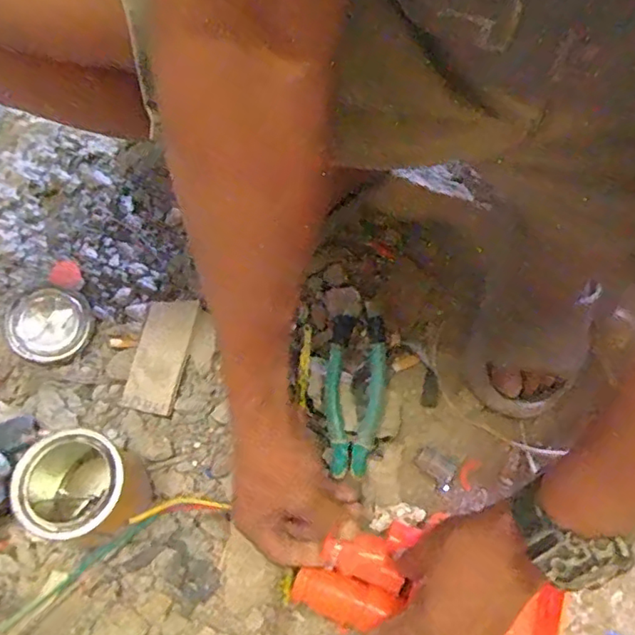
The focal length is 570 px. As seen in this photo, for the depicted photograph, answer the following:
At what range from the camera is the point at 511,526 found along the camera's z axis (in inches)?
14.98

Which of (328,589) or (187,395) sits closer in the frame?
(328,589)

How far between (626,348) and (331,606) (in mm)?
388

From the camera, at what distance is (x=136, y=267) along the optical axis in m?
0.61

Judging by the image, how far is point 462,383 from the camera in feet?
1.97

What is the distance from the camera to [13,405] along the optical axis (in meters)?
0.56

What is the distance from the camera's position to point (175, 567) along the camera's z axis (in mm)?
512

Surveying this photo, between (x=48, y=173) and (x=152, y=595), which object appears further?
(x=48, y=173)

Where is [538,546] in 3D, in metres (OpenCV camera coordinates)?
(0.134, 0.139, 0.341)

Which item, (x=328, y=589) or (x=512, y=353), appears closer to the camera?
(x=328, y=589)

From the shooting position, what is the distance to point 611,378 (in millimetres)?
580

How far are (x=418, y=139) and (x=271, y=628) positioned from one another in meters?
0.43

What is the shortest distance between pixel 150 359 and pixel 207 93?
0.35 meters

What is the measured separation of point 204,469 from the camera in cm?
55.4

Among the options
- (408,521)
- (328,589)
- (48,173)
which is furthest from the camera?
(48,173)

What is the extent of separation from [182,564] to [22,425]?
193 millimetres

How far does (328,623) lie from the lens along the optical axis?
51.0cm

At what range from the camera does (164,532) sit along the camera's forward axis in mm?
530

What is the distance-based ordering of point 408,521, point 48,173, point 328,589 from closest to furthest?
point 328,589
point 408,521
point 48,173

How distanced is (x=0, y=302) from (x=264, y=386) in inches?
13.16

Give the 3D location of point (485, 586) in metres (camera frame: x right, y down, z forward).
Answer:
(0.114, 0.181, 0.382)

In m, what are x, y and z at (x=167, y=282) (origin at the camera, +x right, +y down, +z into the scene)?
(-0.159, -0.037, 0.610)

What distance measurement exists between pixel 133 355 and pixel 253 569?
0.801ft
